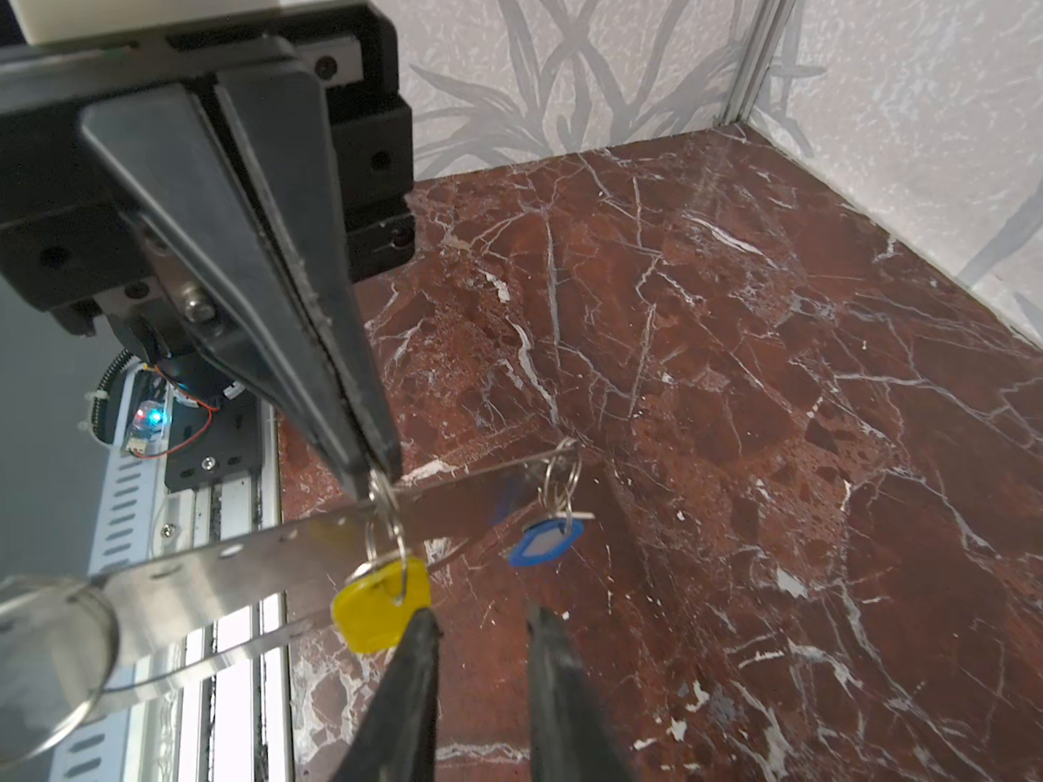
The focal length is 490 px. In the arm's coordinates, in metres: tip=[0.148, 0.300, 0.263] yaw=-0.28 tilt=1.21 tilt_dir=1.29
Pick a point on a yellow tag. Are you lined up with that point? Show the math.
Yellow tag: pixel (371, 616)
Spot straight below the gripper: (476, 762)
Error right in the image ≈ -0.023 m
Error up in the image ≈ 0.006 m
Image right, in the arm's axes = (cos(yaw), sin(yaw)) = (cos(-0.28), sin(-0.28)) = (0.961, -0.276)
Image up, in the arm's axes = (-sin(yaw), cos(yaw)) = (0.276, 0.961)
Move = error right · image right + error up · image up = -0.023 · (0.961, -0.276) + 0.006 · (0.276, 0.961) = (-0.020, 0.012) m
Target = tip + move = (0.148, 0.300) + (-0.020, 0.012) = (0.128, 0.312) m
Distance to move = √((-0.020)² + 0.012²) = 0.023 m
Lined up (within 0.02 m)? 0.023 ≥ 0.02, so no
